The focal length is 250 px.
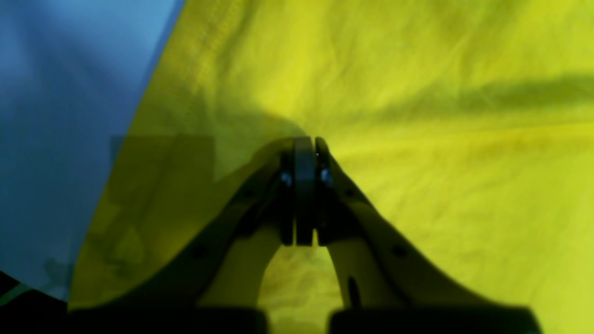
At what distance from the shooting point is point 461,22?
0.386 ft

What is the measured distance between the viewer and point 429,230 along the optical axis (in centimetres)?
14.2

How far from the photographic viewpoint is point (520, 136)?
5.06 inches

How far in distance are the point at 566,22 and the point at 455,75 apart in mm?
56

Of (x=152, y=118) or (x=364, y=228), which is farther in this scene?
(x=152, y=118)

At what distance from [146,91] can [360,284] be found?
12.2cm

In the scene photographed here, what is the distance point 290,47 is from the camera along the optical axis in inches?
4.63

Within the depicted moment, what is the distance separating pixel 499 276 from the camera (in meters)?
0.146

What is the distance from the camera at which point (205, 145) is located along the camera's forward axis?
5.03 inches

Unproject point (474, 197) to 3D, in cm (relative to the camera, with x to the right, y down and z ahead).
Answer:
(9.4, 1.5, 13.6)

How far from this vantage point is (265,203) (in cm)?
8.4

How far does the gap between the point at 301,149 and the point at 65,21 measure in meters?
0.122

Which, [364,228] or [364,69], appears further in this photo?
[364,69]

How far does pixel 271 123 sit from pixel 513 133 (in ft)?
0.406

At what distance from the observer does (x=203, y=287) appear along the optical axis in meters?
0.054

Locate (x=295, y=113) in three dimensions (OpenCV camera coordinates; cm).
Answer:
(-0.3, -2.8, 12.6)

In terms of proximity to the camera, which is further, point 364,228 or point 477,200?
point 477,200

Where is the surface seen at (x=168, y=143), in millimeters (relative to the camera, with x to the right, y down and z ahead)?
(-66, -13, 125)

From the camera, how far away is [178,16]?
0.363 feet

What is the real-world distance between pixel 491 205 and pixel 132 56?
0.196 m

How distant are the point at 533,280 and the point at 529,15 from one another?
0.144 meters
